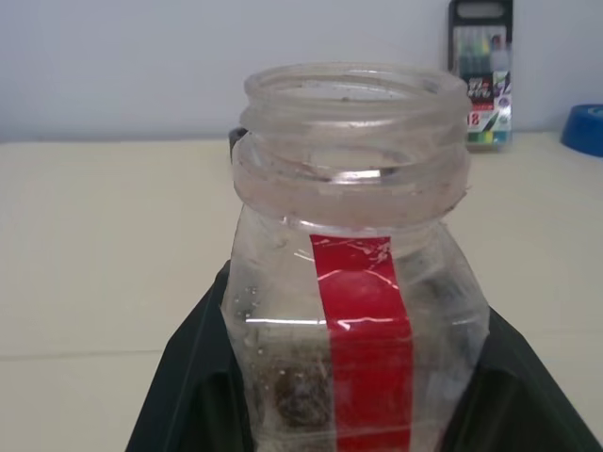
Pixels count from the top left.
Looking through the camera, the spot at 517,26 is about 48.8 cm away.
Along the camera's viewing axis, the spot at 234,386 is 6.1 cm out.
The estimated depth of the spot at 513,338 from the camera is 7.0 cm.
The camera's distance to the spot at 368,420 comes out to 6.3 cm.
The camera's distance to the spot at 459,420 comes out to 6.5 cm.
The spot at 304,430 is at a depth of 6.4 cm.
